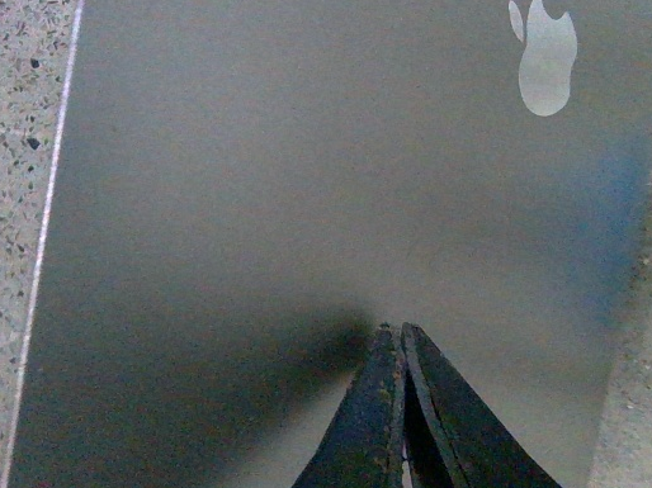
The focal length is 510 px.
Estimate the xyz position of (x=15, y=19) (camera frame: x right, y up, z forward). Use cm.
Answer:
(-10.1, 7.3, 16.5)

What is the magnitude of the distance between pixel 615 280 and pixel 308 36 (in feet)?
0.587

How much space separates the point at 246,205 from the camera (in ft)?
0.277

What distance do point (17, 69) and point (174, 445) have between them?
14.5cm

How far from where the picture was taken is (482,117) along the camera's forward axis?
115mm

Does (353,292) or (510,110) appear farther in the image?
(510,110)

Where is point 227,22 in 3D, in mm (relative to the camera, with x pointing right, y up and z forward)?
(-16, 35, 79)

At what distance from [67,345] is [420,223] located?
0.069 metres

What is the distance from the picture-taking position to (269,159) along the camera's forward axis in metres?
0.086

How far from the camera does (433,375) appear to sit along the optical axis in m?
0.081

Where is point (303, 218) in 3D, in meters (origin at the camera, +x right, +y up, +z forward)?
(-0.004, 0.005, 0.091)

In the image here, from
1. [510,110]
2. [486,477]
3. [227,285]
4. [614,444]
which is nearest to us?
[486,477]

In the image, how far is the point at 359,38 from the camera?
0.093m

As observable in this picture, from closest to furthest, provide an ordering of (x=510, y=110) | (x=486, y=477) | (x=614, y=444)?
(x=486, y=477) < (x=510, y=110) < (x=614, y=444)

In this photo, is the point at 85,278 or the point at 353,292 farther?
the point at 353,292

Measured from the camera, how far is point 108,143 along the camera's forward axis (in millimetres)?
73

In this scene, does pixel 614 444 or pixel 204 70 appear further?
pixel 614 444

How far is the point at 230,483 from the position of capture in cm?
8.9

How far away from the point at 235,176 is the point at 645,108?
0.194m

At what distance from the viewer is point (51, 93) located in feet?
0.552

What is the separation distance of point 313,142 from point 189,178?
2.4 centimetres

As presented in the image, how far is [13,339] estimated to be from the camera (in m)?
0.173
